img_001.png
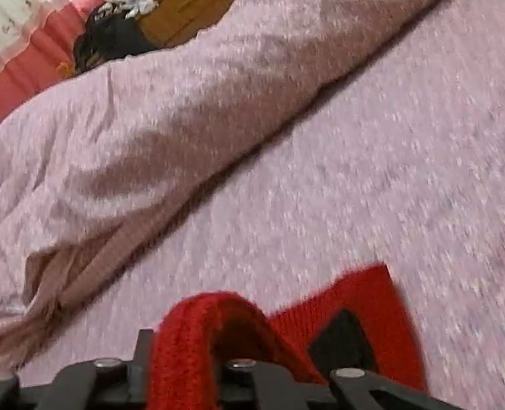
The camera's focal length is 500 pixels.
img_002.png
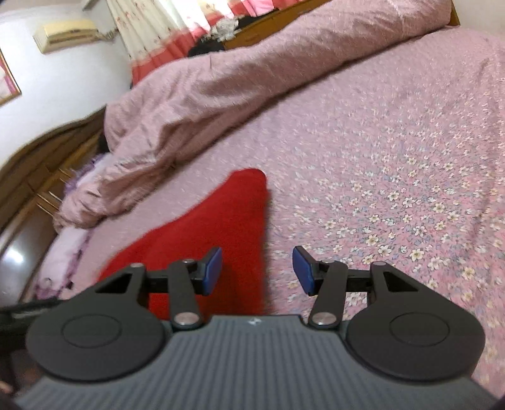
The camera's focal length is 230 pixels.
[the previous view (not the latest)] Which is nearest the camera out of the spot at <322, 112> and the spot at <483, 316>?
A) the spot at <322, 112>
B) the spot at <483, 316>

B

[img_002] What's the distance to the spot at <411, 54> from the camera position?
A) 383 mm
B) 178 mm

A

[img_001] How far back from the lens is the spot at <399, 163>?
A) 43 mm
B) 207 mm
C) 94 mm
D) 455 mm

D

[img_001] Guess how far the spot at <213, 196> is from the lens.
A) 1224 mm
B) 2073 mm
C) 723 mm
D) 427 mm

C

